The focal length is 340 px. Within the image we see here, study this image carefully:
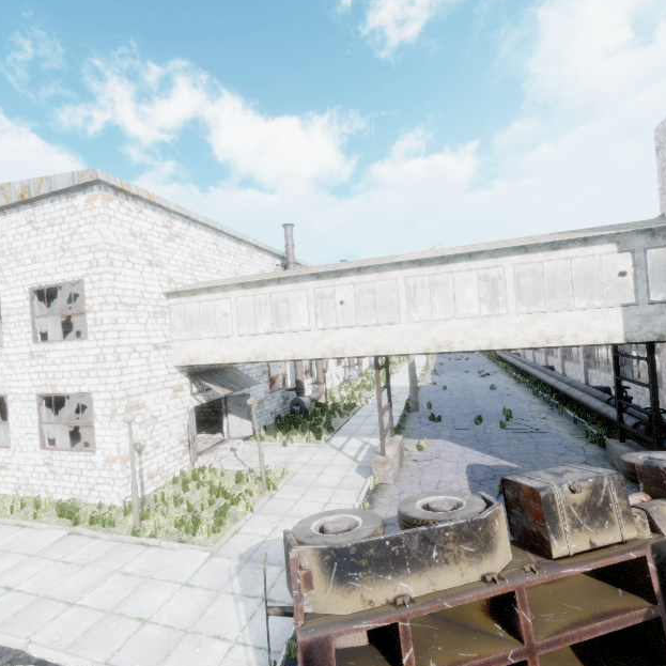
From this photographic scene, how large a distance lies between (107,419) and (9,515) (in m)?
4.57

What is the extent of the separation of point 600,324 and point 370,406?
16.2 m

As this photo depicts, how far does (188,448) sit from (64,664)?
8921 millimetres

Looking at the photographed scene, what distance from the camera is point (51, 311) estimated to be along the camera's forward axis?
25.9m

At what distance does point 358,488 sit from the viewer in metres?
11.7

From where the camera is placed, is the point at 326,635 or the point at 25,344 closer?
the point at 326,635

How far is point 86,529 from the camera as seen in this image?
1013 cm

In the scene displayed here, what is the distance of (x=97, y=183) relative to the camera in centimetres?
1163

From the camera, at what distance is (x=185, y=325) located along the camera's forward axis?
13912 mm

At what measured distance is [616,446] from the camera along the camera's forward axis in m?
11.5

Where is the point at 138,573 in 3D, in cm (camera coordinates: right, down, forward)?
(-463, 572, 821)

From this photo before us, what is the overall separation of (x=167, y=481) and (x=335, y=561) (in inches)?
473

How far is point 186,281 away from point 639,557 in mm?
15957

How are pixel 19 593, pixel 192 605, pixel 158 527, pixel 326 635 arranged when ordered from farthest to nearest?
pixel 158 527, pixel 19 593, pixel 192 605, pixel 326 635

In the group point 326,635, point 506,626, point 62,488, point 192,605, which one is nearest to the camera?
point 326,635

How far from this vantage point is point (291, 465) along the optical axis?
14254 millimetres

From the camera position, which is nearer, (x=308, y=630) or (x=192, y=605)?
(x=308, y=630)

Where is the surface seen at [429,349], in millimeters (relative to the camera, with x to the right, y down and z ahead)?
(3090, 509, 10972)

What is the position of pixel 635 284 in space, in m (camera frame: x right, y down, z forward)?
(8.24, -1.32, 9.25)

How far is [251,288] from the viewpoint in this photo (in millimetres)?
12929

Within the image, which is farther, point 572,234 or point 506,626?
point 572,234

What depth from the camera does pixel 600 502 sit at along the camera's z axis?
463 centimetres

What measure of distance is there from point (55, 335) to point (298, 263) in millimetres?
18362
